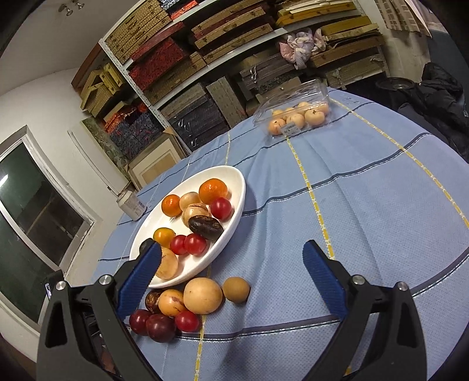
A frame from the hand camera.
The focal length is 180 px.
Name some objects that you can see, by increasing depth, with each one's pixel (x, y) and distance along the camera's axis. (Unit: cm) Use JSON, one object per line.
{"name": "brown round fruit", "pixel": [161, 328], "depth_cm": 14.8}
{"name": "red cherry tomato", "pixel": [186, 321], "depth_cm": 15.4}
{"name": "brown round fruit", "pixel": [236, 289], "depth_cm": 15.8}
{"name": "brown round fruit", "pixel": [202, 295], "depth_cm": 16.4}
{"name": "brown round fruit", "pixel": [171, 303], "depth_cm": 17.3}
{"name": "dark brown oval fruit", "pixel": [151, 299], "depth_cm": 20.1}
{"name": "brown round fruit", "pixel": [168, 268], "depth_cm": 21.3}
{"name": "dark brown oval fruit", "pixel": [209, 228], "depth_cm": 22.6}
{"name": "red cherry tomato", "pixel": [195, 244], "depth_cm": 22.7}
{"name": "red cherry tomato", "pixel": [177, 244], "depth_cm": 24.4}
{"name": "red cherry tomato", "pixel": [221, 208], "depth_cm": 25.1}
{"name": "brown round fruit", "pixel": [193, 209], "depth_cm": 27.1}
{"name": "brown round fruit", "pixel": [163, 236], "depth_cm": 27.3}
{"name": "brown round fruit", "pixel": [212, 189], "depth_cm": 28.1}
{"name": "brown round fruit", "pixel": [188, 198], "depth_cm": 30.2}
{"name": "clear plastic fruit container", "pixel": [305, 106], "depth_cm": 33.2}
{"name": "brown round fruit", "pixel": [170, 207], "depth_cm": 34.5}
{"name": "white can", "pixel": [128, 201], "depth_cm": 47.8}

